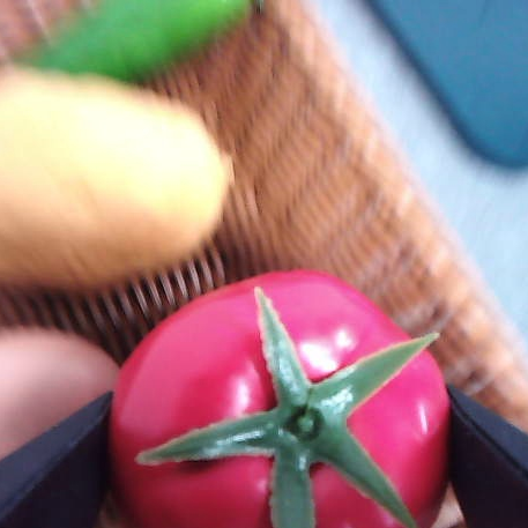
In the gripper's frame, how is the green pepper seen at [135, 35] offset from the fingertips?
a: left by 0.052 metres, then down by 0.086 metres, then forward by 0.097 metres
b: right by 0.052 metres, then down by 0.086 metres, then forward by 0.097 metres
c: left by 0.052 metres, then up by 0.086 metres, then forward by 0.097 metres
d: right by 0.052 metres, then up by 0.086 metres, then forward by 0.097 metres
c
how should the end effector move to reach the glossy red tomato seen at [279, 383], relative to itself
Left by 0.002 metres, then up by 0.012 metres, then back by 0.011 metres.
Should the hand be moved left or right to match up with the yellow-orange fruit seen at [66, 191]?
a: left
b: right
a
